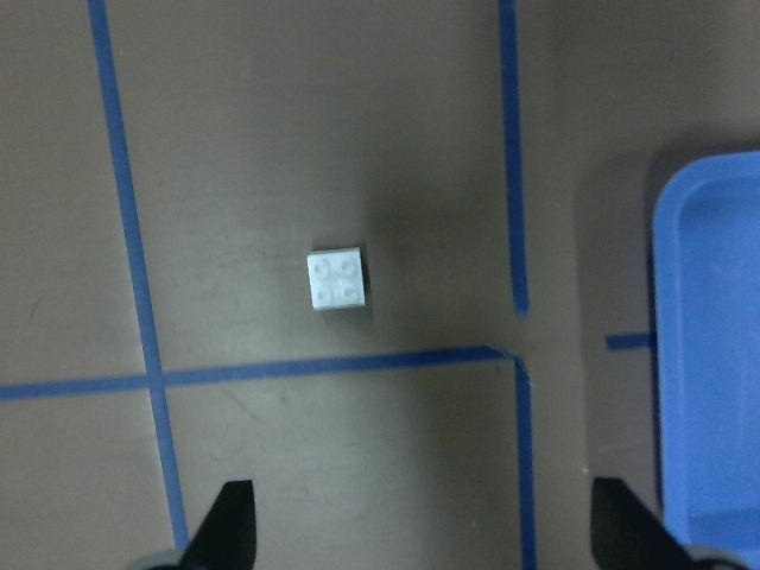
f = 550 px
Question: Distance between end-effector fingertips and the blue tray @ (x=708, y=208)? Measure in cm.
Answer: 27.4 cm

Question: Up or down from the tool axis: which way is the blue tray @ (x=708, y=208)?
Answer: up

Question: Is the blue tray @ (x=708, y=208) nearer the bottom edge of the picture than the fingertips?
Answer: no

